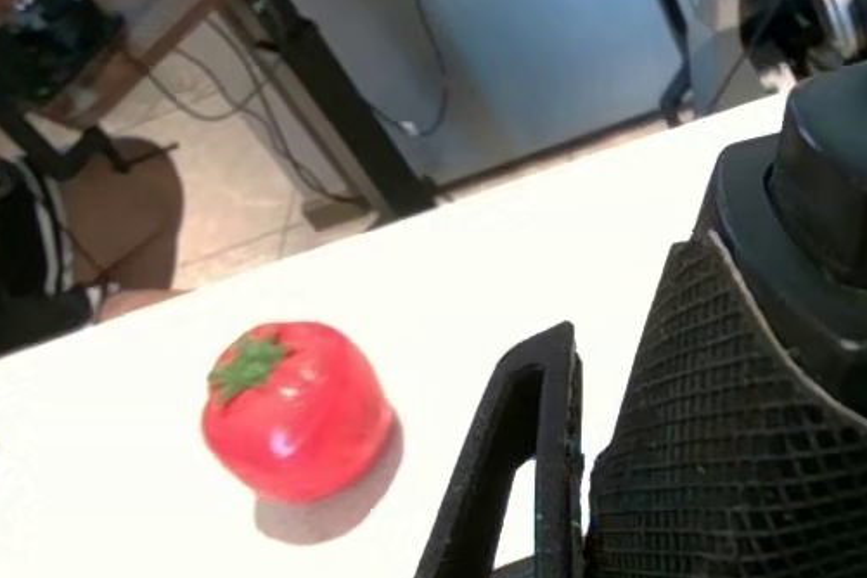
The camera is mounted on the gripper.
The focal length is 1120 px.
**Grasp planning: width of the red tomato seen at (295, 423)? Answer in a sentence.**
Measured across, the red tomato seen at (295, 423) comes to 78 mm.

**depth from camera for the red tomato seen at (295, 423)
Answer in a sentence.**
The scene depth at the red tomato seen at (295, 423) is 453 mm.

